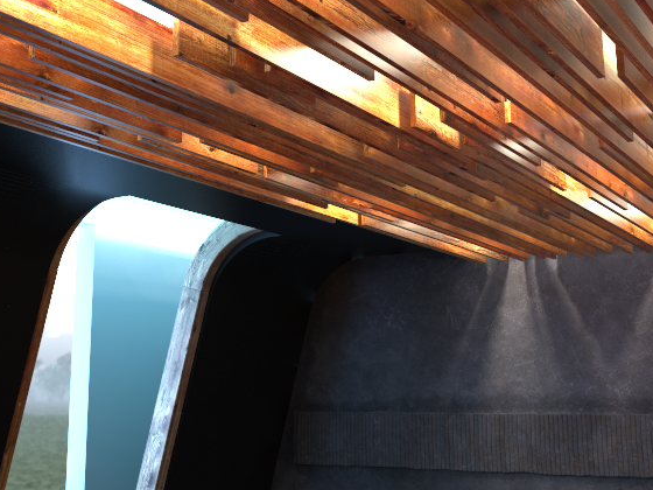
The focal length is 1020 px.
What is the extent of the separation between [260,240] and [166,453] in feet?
5.78

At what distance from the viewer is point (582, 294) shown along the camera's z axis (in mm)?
8091

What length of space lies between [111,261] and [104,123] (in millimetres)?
4774

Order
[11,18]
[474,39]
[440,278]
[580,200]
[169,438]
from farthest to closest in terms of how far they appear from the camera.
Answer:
[440,278] > [169,438] > [580,200] > [474,39] > [11,18]

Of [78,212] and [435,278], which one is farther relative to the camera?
[435,278]

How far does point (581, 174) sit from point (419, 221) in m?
1.36

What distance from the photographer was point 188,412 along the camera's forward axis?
7.95 metres

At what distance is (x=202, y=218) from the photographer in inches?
391

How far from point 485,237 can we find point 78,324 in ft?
11.7

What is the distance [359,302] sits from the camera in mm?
9029

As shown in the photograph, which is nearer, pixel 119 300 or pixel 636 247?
pixel 636 247

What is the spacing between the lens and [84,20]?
126 inches

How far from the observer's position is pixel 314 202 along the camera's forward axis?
19.1 feet

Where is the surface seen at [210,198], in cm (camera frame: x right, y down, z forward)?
(-72, -28, 627)

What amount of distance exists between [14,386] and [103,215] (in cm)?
259

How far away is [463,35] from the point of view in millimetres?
3409

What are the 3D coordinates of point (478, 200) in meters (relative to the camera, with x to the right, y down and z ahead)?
(0.87, -0.26, 5.93)

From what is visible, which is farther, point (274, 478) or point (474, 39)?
point (274, 478)

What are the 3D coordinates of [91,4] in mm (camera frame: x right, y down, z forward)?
(-760, -778, 3226)

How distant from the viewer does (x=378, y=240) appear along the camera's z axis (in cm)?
806

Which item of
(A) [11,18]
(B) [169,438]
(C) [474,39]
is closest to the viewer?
(A) [11,18]

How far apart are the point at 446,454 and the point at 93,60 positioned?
19.2 ft

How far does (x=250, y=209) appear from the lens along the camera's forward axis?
6625mm
